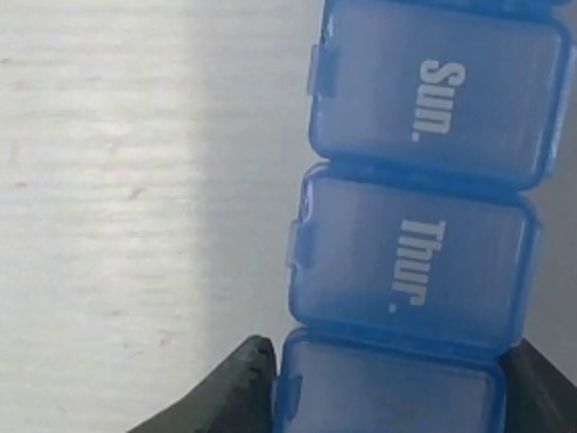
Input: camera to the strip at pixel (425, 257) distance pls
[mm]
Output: ~127 mm.
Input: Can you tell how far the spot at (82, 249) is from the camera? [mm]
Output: ~169 mm.
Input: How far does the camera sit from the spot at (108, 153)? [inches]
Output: ~6.4 in.
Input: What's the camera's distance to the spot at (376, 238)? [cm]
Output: ~12.8 cm.
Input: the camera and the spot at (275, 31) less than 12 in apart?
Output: Yes.
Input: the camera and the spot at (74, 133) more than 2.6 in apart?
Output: Yes.
